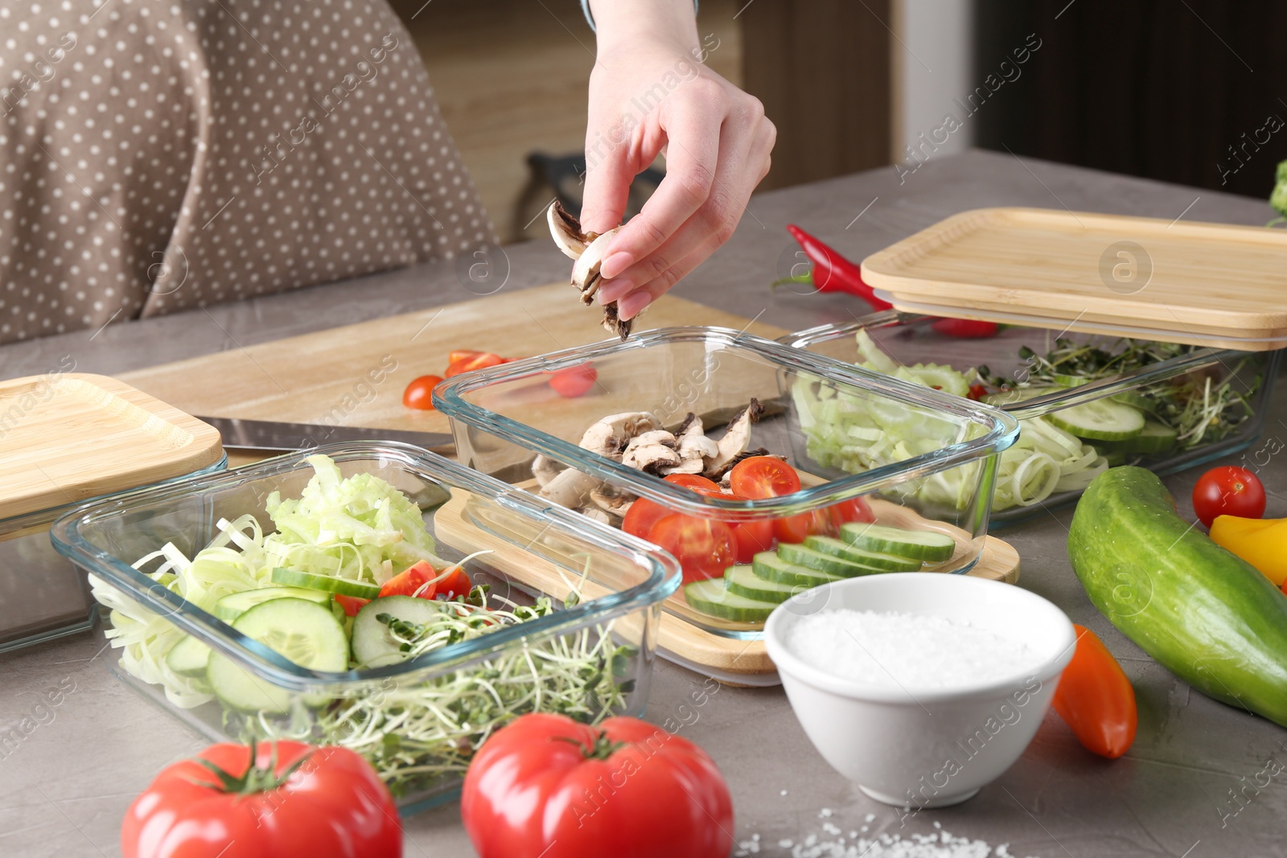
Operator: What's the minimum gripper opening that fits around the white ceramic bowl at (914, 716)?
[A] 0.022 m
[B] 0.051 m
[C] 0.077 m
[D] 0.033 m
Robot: C
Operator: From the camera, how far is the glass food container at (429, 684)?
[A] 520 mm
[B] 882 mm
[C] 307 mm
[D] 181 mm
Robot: A
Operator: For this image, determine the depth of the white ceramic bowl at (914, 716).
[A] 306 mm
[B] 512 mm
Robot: B
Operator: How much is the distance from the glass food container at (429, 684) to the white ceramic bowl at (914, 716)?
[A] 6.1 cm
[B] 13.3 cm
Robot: B
